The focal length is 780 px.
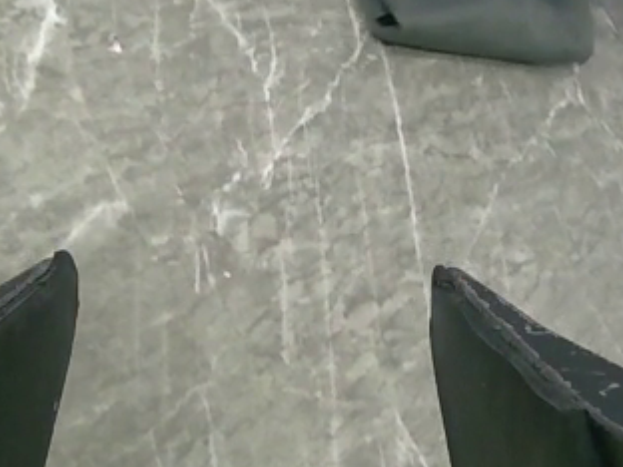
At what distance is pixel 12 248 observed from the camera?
0.39 metres

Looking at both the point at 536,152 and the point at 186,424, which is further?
the point at 536,152

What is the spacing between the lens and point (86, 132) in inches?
17.23

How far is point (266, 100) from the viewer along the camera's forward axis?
1.691 feet

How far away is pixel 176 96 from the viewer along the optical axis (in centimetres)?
47.9

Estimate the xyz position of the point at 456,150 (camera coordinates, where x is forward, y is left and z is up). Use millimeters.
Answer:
(586, -108, 62)

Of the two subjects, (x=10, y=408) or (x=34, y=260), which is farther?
(x=34, y=260)

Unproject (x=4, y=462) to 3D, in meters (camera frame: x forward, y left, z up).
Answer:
(0.113, 0.045, -0.033)

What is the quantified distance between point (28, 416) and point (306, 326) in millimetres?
335

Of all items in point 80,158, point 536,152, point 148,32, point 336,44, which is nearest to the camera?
point 80,158

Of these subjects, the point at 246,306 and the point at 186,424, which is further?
the point at 246,306

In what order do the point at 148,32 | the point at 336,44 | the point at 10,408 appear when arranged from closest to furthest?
1. the point at 10,408
2. the point at 148,32
3. the point at 336,44

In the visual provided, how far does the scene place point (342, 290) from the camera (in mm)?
479

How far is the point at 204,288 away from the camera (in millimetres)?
433

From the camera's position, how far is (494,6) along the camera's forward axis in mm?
642

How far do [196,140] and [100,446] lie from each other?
0.19m

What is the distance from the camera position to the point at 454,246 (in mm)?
542

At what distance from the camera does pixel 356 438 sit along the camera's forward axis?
1.445 feet

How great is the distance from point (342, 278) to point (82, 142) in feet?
0.57

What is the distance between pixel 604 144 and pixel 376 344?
1.104 ft

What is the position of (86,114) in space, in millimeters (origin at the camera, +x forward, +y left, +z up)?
(443, 130, 69)

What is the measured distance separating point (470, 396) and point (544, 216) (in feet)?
1.67

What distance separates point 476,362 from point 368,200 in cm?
40.7
